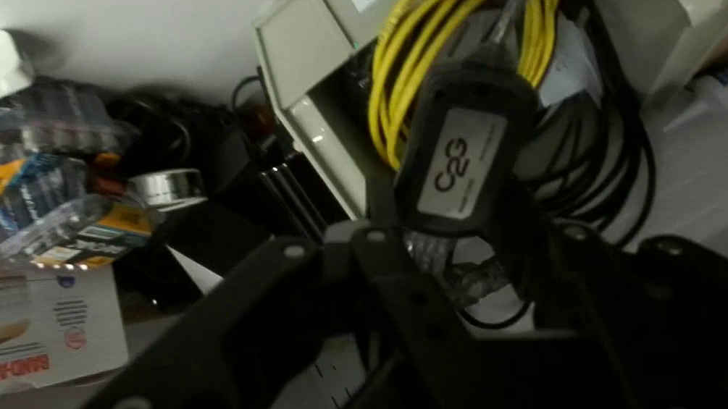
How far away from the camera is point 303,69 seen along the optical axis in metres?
0.279

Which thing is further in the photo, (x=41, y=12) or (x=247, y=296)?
(x=41, y=12)

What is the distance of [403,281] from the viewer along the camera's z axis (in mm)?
101

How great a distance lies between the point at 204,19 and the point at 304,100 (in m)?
0.088

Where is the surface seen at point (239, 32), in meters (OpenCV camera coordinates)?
(-0.080, -0.110, 0.335)

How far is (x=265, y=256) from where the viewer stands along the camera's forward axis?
117mm

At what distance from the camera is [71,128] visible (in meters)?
0.280

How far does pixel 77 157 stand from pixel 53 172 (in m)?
0.018

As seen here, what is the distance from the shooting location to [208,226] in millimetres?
370

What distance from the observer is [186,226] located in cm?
36.5

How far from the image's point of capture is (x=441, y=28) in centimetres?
26.2

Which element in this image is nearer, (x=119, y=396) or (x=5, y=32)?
(x=119, y=396)

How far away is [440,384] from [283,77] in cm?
23.6

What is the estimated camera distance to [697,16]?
0.222 metres

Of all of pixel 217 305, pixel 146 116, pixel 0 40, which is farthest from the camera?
pixel 146 116

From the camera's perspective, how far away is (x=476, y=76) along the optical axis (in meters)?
0.142

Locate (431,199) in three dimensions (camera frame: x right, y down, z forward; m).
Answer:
(0.020, -0.002, 0.161)

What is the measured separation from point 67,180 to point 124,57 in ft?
0.257

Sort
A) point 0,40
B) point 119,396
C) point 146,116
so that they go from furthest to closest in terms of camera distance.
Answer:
point 146,116, point 0,40, point 119,396

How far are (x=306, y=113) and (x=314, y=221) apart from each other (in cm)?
13.7

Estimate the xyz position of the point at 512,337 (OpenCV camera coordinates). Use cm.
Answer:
(2.6, 2.4, 9.6)

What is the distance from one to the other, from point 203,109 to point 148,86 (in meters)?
0.050

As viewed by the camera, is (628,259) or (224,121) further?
(224,121)
